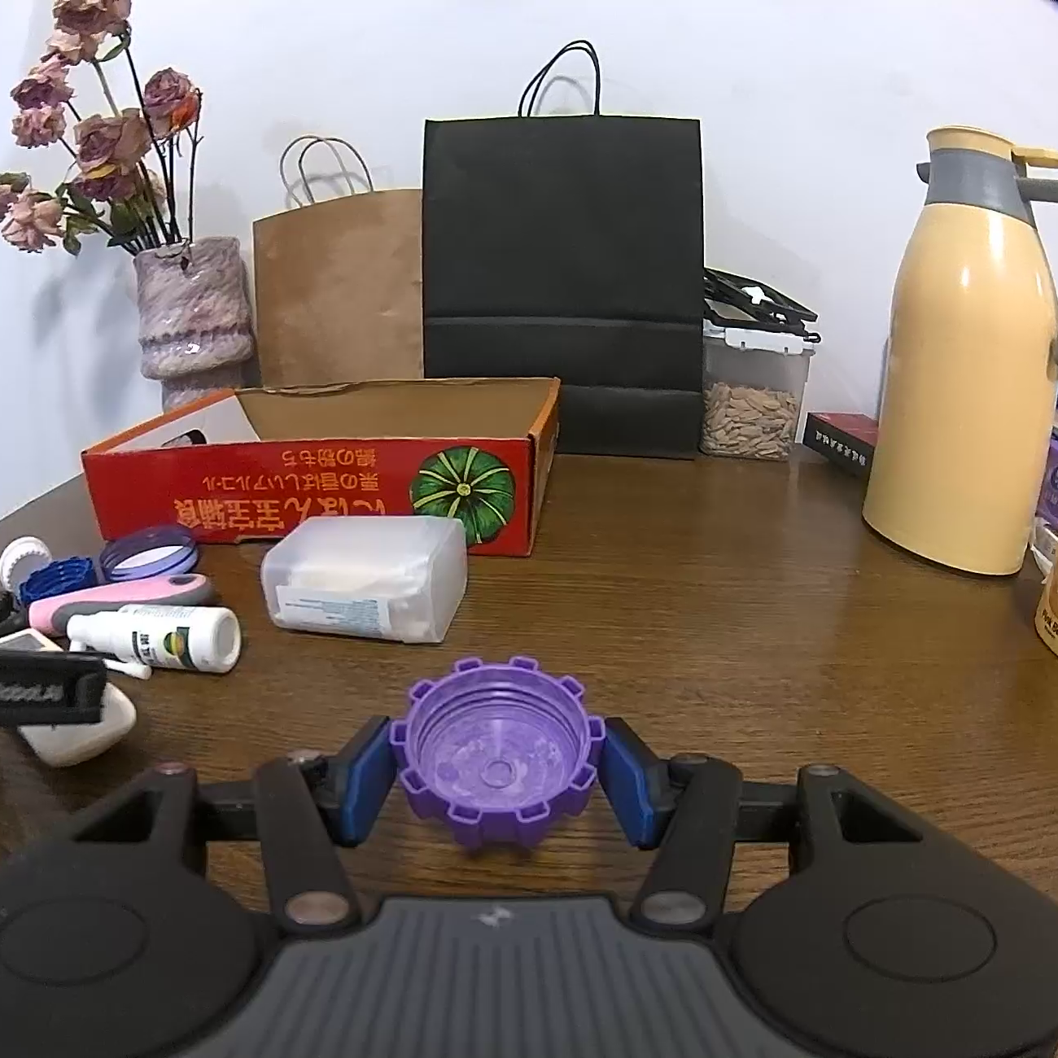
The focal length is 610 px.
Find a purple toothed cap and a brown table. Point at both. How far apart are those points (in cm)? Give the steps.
Purple toothed cap: at (495, 754), depth ~ 14.3 cm
Brown table: at (782, 652), depth ~ 26.3 cm
Gap across the image ~ 13.5 cm
Depth gap = 26.3 - 14.3 = 12.0 cm
Total distance = sqrt(gap across the image**2 + depth gap**2) = sqrt(13.5**2 + 12.0**2) = 18.1 cm
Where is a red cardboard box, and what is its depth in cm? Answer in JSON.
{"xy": [302, 496], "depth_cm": 35.3}
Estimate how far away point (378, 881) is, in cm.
16.2
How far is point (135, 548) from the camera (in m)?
0.36
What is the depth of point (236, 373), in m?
0.61
